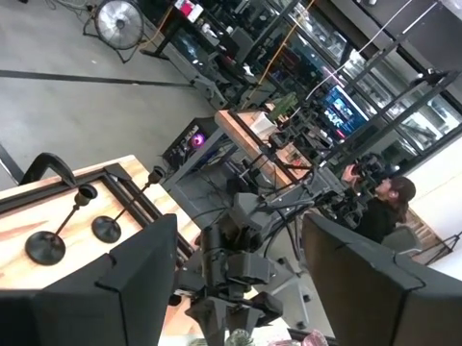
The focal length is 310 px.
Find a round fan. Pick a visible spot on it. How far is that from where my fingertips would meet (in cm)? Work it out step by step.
Where the fingertips would meet: at (242, 231), depth ≈ 11.0 cm
Round fan: at (118, 20), depth ≈ 363.2 cm
Forward = object depth - fingertip depth = 363.2 - 11.0 = 352.2 cm
Right of the fingertips ≈ -112.4 cm
Down from the fingertips ≈ -185.4 cm
Distance = √(forward² + right² + down²) = √(352.2² + (-112.4)² + (-185.4)²) = 413.6 cm
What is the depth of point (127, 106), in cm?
318.1
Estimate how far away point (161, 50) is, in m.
4.905
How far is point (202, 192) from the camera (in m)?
2.520
